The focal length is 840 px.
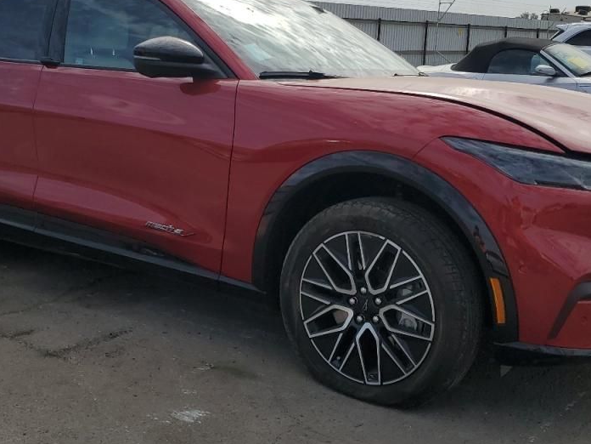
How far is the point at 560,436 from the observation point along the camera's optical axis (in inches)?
119

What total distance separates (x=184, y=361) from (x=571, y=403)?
5.01ft

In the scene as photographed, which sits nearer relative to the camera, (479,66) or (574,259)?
(574,259)

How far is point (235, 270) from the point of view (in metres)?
3.40

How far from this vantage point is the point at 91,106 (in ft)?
12.3

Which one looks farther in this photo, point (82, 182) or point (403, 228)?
point (82, 182)

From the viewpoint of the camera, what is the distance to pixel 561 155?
2.81 metres

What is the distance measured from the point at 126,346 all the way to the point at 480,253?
1.60 meters

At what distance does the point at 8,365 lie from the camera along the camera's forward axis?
131 inches

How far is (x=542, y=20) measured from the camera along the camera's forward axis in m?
35.5

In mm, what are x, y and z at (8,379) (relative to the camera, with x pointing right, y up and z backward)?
(-1093, -599, -3203)

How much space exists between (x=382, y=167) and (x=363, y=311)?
53 cm

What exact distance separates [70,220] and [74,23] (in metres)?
0.97

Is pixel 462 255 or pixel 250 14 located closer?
pixel 462 255

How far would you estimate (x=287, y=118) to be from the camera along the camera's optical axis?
323 cm

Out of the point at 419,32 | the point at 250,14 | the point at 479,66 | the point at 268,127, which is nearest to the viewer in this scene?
the point at 268,127

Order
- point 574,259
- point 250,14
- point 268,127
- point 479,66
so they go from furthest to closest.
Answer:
point 479,66 → point 250,14 → point 268,127 → point 574,259

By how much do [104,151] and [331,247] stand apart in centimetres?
122

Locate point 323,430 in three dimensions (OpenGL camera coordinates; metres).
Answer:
(0.10, -0.71, -2.93)

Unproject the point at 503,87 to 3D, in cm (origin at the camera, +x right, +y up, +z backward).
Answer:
(85, 55, -344)

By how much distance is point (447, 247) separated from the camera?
9.51 feet

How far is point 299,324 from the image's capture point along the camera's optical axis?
3234mm

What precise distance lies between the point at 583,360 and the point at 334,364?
886mm
